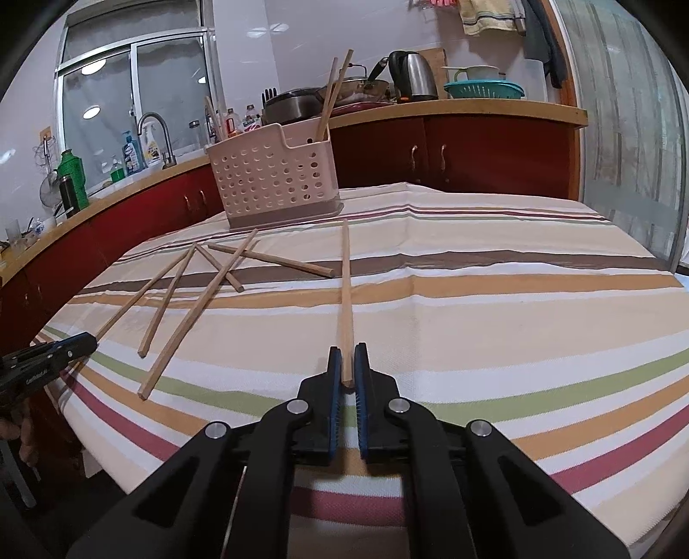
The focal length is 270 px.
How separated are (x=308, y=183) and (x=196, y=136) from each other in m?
1.471

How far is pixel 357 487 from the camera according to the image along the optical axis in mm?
77

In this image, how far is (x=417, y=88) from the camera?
636 millimetres

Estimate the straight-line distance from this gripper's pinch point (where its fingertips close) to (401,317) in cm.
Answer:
4.5

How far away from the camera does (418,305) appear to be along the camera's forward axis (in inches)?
6.27

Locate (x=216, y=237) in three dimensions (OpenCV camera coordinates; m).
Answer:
(-0.210, -0.086, 0.387)

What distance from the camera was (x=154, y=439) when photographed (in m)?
0.097

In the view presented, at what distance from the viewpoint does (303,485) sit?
80mm

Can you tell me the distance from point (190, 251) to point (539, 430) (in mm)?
427

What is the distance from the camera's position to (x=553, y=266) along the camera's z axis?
0.167 meters

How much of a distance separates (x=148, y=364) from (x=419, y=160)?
2.315 feet

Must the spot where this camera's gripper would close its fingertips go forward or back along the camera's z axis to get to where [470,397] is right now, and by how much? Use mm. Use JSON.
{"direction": "back", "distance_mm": 29}

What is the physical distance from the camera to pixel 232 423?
0.107 m

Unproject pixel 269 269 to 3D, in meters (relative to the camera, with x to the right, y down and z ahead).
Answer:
(-0.071, -0.019, 0.242)

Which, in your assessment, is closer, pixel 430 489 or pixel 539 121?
pixel 430 489

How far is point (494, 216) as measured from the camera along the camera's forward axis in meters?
0.272

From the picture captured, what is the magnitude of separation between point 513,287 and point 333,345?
0.127m

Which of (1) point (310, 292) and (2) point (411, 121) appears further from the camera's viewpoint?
(2) point (411, 121)

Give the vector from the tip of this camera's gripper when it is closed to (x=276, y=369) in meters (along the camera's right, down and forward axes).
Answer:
(-0.038, 0.007, 0.006)

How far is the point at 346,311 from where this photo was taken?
0.540 feet

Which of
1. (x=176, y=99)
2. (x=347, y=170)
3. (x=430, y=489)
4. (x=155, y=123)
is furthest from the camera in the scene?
(x=176, y=99)

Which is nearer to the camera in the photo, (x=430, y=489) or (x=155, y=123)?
(x=430, y=489)

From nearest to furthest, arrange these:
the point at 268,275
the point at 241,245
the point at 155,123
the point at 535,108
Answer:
the point at 268,275 → the point at 241,245 → the point at 535,108 → the point at 155,123

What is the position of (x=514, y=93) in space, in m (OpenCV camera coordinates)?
(0.561, -0.654, 0.552)

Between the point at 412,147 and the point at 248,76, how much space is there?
4.821ft

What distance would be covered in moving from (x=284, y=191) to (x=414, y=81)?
0.669m

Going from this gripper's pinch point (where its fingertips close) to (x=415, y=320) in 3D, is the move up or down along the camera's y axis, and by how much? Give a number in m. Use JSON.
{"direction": "up", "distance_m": 0.019}
